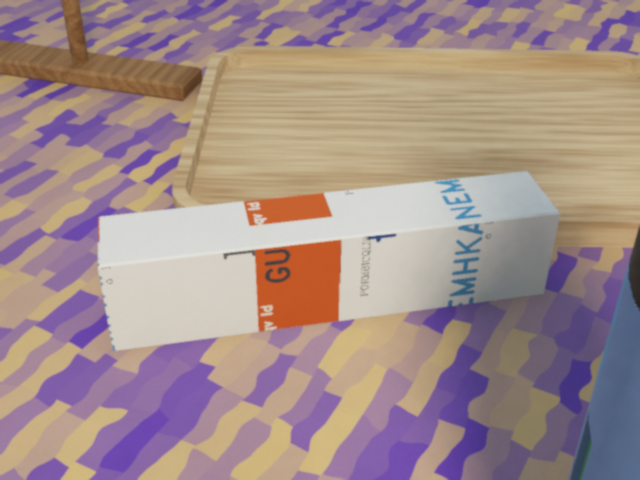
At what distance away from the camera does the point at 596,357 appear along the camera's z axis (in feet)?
1.181

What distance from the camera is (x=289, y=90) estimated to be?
0.552 meters

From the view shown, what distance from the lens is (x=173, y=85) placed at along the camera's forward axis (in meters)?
0.540

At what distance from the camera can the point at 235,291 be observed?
0.355m

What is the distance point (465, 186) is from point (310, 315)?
3.53 inches

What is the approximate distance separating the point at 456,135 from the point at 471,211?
150 mm

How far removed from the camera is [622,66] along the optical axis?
1.882ft

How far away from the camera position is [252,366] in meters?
0.354

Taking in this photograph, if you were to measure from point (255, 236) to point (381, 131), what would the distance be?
0.183 meters

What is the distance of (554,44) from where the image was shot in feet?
2.041

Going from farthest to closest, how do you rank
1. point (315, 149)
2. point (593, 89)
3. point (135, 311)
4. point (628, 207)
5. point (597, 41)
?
point (597, 41) → point (593, 89) → point (315, 149) → point (628, 207) → point (135, 311)

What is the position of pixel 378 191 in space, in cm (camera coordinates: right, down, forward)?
(2.6, -2.1, 37.8)

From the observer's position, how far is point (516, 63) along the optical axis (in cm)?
57.6

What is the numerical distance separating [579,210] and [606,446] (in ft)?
0.944

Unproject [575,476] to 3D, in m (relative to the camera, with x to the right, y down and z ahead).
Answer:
(0.058, 0.053, 0.194)

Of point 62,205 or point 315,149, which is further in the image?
point 315,149

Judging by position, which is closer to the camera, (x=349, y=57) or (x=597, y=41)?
(x=349, y=57)
